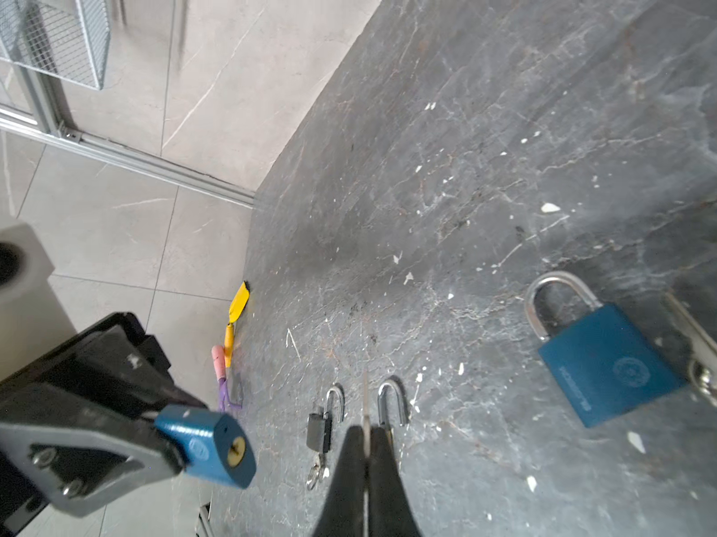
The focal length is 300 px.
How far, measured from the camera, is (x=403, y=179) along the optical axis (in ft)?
0.903

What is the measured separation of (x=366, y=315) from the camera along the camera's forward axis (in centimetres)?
28.5

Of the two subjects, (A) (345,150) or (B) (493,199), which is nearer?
(B) (493,199)

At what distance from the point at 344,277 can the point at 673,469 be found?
0.267 m

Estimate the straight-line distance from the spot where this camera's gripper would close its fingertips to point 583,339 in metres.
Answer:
0.102

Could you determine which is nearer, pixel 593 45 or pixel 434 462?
pixel 593 45

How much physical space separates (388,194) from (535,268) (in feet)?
0.529

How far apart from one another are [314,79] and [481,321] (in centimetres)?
51.1

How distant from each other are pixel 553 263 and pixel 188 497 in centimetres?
86.5

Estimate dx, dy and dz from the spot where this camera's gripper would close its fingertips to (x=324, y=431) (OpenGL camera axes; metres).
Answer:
(-0.034, -0.098, -0.199)

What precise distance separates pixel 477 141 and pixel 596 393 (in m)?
0.161

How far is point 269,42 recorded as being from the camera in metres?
0.479

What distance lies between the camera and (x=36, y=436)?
0.129 meters

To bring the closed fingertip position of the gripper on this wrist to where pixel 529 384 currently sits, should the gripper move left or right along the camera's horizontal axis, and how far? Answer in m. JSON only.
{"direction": "right", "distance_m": 0.087}

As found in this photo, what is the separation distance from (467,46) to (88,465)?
1.136 ft

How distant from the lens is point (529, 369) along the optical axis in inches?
6.06

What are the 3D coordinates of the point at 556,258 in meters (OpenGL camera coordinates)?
(0.103, 0.005, -0.153)

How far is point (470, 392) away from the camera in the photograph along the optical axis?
18.0 cm

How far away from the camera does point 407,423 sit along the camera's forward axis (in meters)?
0.217

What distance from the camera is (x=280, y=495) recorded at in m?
0.364

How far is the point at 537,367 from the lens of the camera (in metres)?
0.151

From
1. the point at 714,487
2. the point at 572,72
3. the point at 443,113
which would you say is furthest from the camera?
the point at 443,113

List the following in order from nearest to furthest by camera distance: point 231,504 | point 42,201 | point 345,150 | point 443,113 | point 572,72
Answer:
point 572,72
point 443,113
point 345,150
point 231,504
point 42,201

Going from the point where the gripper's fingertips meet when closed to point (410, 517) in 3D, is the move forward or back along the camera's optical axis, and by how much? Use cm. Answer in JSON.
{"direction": "back", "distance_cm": 3.4}

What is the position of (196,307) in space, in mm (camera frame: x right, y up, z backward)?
(-406, -92, -771)

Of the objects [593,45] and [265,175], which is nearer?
[593,45]

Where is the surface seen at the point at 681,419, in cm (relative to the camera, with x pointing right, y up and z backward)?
(11.9, -5.2, -10.7)
